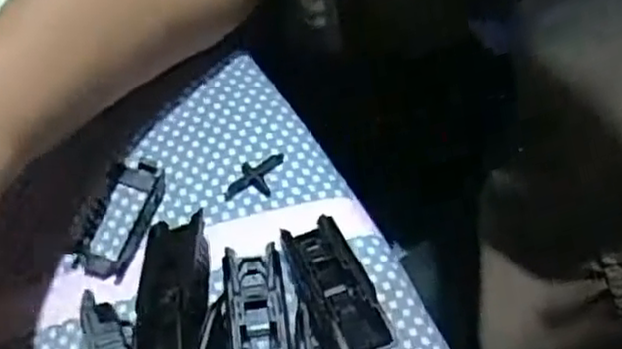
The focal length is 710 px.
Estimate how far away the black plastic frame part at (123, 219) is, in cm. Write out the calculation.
Edges: (145, 161), (91, 276)
Physical size ≈ 5.1 cm
Size in pixels = √((145 − 91)² + (276 − 161)²) = 127 px
Depth = focal length × physical size ÷ size in pixels = 710 × 5.1 ÷ 127 = 28.5 cm
